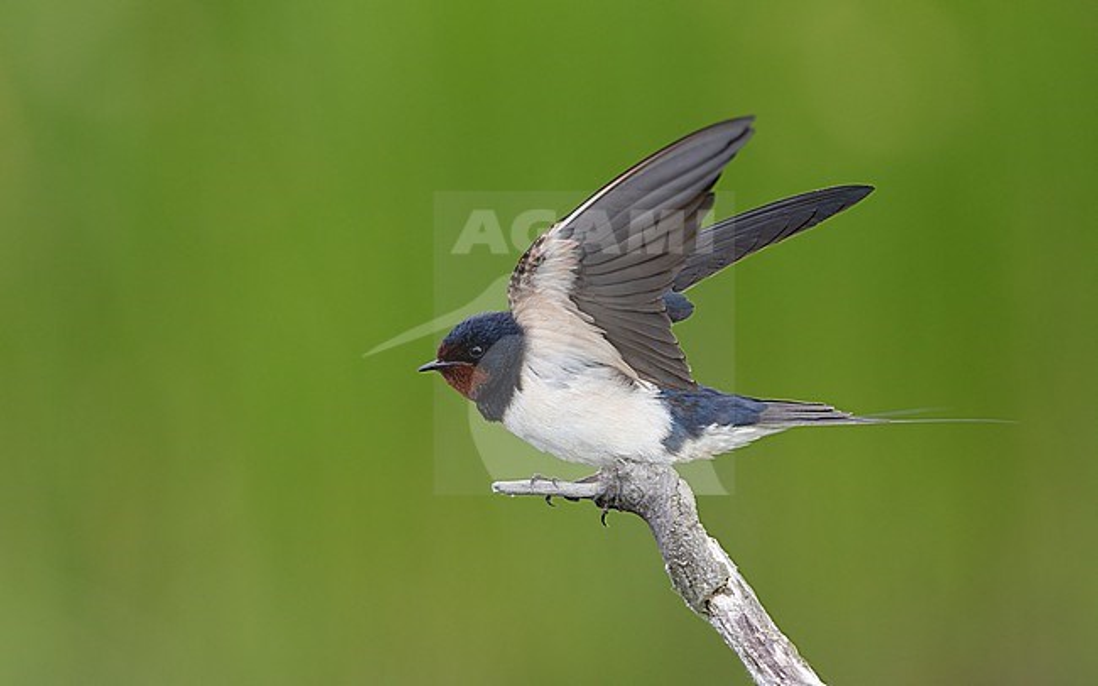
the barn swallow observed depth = 73.2 centimeters
